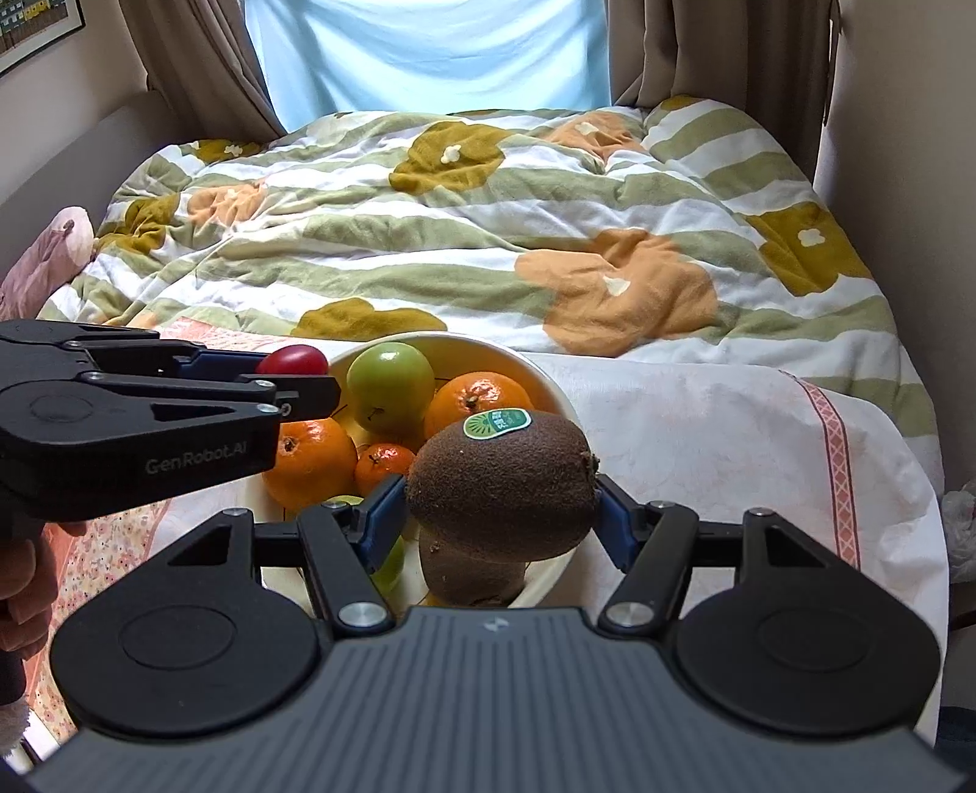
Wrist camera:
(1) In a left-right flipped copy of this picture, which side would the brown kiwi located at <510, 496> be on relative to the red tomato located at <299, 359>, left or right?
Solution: Left.
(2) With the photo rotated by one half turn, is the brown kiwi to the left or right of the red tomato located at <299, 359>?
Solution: Left.
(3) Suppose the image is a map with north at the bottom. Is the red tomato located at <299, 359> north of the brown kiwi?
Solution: No.
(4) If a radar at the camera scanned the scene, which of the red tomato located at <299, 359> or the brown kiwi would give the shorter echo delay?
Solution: The brown kiwi.
